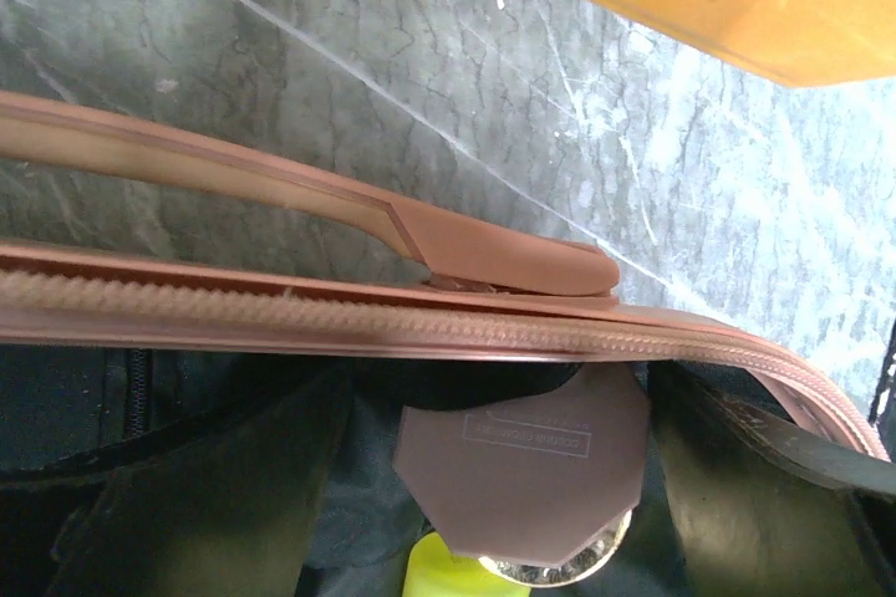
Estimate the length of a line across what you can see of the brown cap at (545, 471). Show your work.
Physical size ≈ 6.0 cm
Edge pixels: (418, 502), (646, 447)
Size in pixels = √((646 − 418)² + (502 − 447)²) = 235 px
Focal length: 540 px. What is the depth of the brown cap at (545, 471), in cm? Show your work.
Depth = focal length × physical size / size in pixels = 540 × 6.0 / 235 = 13.8 cm
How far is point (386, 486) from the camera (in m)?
0.163
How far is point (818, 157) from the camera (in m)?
0.250
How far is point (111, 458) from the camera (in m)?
0.077
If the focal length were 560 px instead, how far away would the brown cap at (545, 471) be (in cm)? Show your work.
Depth = focal length × physical size / size in pixels = 560 × 6.0 / 235 = 14.3 cm
